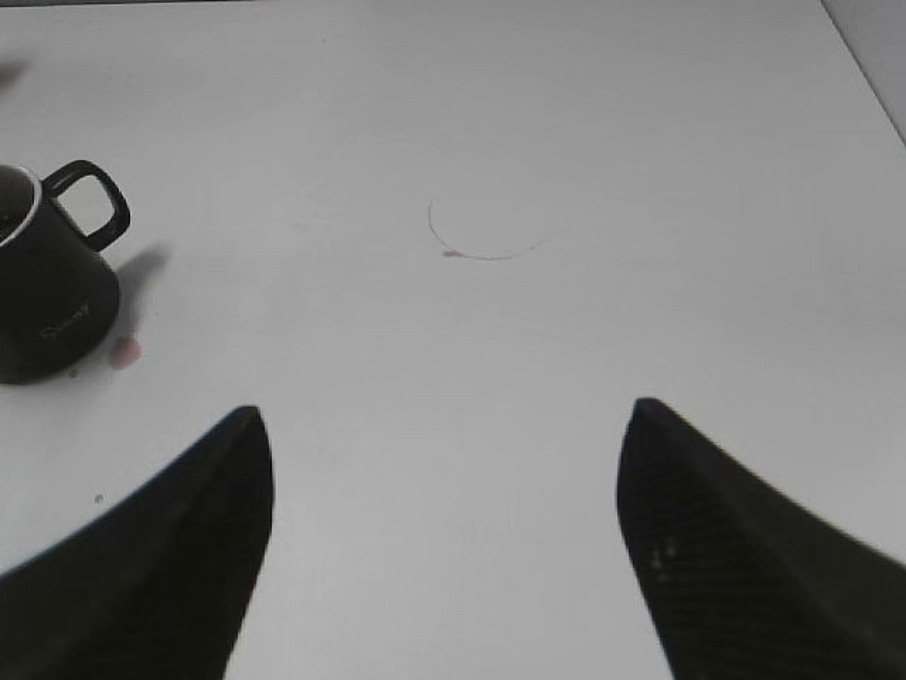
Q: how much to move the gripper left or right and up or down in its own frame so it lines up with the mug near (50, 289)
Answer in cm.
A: left 19.6cm; down 6.1cm
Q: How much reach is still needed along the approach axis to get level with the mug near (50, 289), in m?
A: 0.230m
